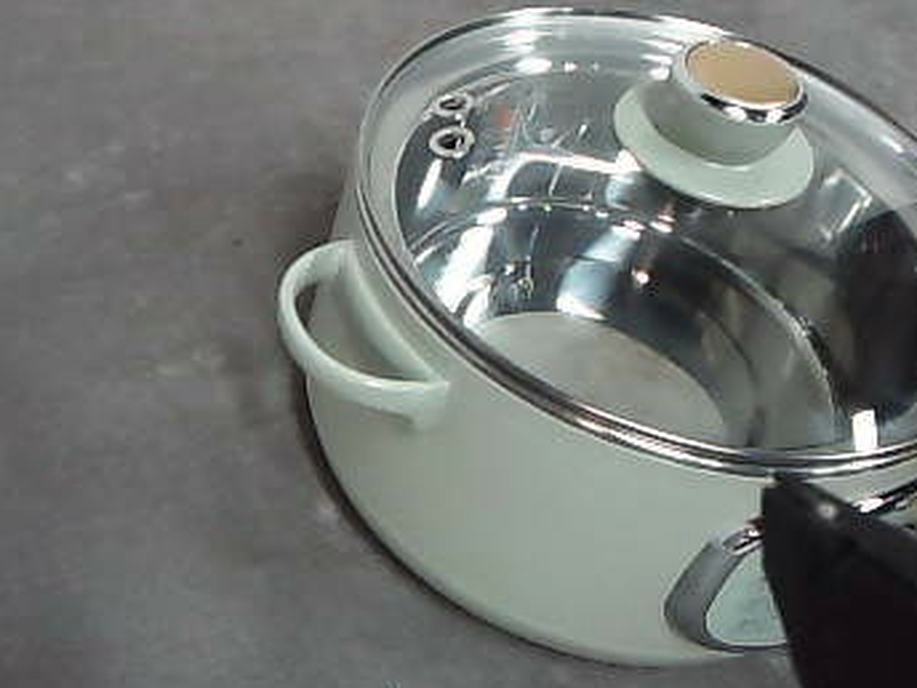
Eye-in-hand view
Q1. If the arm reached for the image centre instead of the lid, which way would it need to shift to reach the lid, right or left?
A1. Right.

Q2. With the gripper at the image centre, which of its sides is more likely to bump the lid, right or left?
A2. Right.

